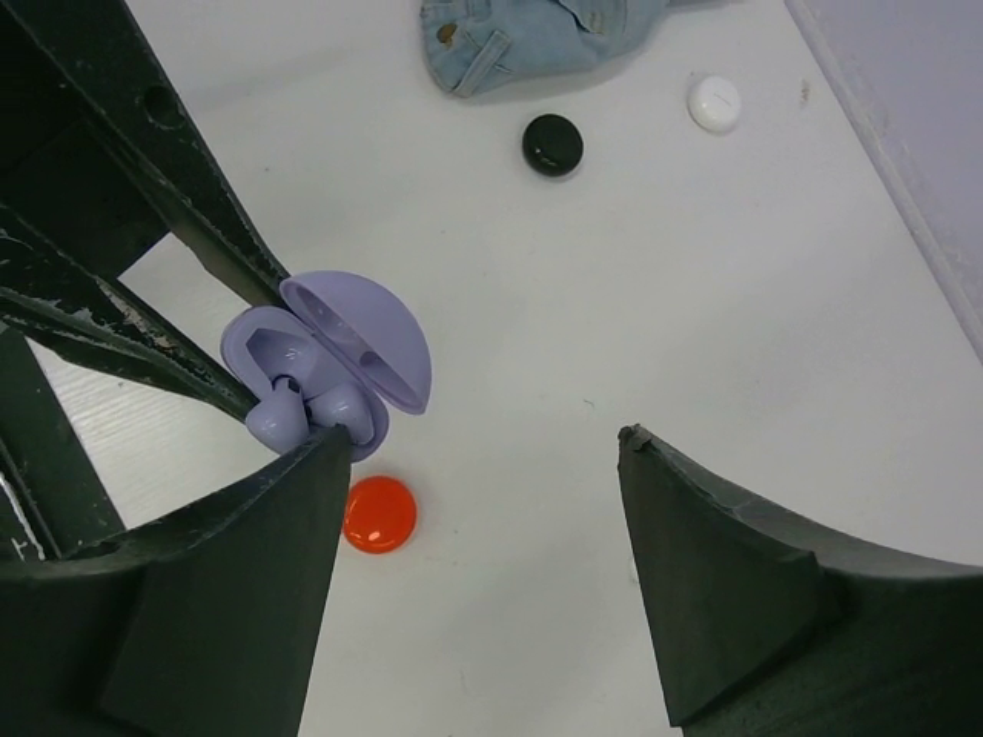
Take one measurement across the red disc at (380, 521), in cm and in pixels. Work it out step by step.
Physical size ≈ 4.8 cm
Endpoints: (380, 476), (380, 553)
Size in pixels = 553 − 476 = 77 px
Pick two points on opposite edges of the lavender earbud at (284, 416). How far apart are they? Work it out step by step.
Physical size ≈ 1.4 cm
Endpoints: (264, 442), (300, 396)
Size in pixels = √((300 − 264)² + (442 − 396)²) = 58 px
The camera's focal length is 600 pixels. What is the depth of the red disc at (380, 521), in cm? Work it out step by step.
Distance = focal length × physical size / size in pixels = 600 × 4.8 / 77 = 37.4 cm
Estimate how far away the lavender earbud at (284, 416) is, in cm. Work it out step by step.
Distance = focal length × physical size / size in pixels = 600 × 1.4 / 58 = 14.5 cm
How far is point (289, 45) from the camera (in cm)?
42.9
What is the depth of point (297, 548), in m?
0.106
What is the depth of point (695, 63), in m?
0.534
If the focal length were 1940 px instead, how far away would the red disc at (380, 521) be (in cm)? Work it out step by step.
Distance = focal length × physical size / size in pixels = 1940 × 4.8 / 77 = 120.9 cm
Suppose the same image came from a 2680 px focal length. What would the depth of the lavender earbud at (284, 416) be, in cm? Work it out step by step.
Distance = focal length × physical size / size in pixels = 2680 × 1.4 / 58 = 64.7 cm
